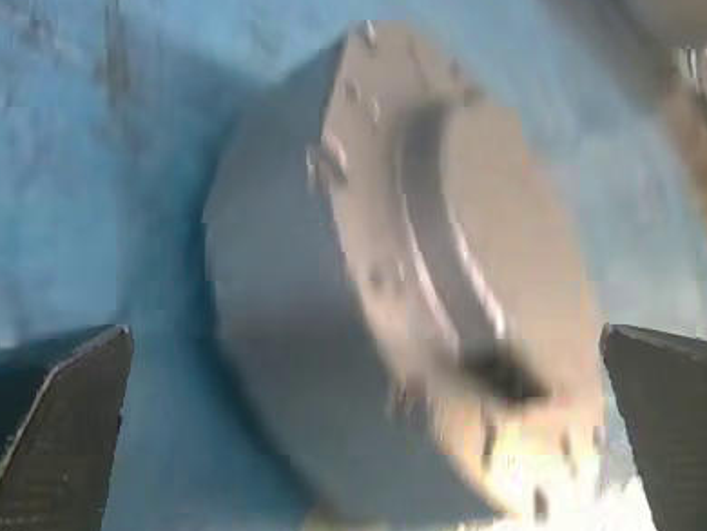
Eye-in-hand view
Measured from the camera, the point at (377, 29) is 13.2 cm away.
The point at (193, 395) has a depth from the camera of 11.2 cm.
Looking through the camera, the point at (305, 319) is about 10.0 cm away.
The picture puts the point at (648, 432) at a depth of 9.7 cm.
